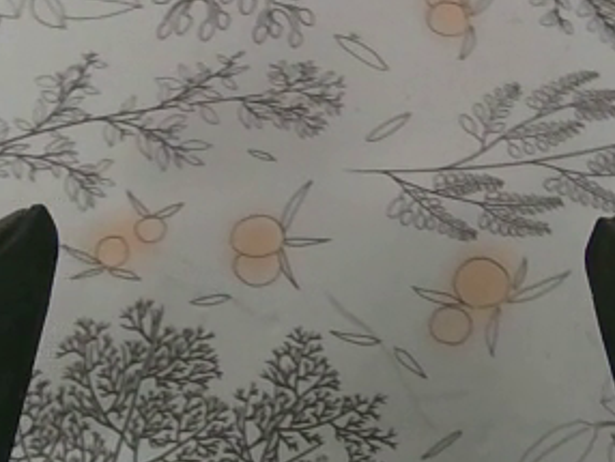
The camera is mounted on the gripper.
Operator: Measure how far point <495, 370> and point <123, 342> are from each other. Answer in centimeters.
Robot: 7.6 centimeters.
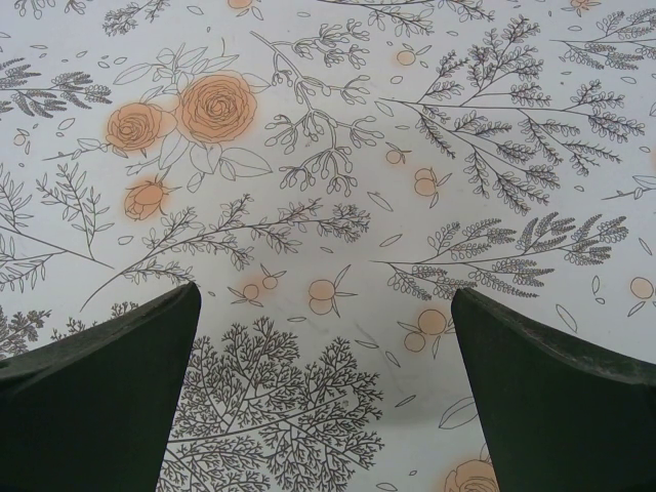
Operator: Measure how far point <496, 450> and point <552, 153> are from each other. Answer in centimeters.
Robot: 13.6 centimeters.
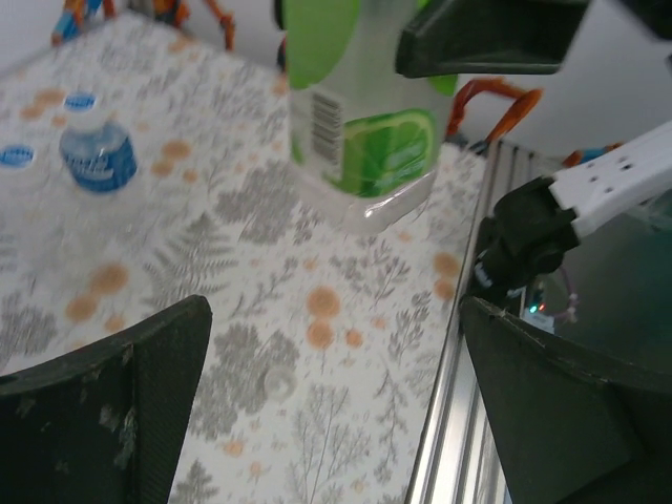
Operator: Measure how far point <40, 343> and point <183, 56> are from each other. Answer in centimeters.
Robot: 52.9 centimeters.
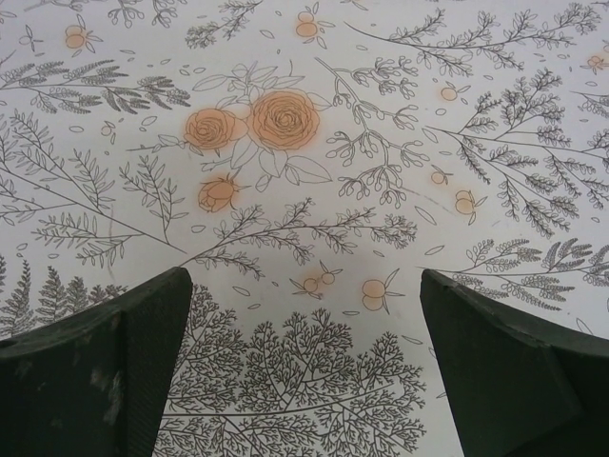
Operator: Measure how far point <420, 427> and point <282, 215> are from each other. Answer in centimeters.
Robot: 11.6 centimeters.
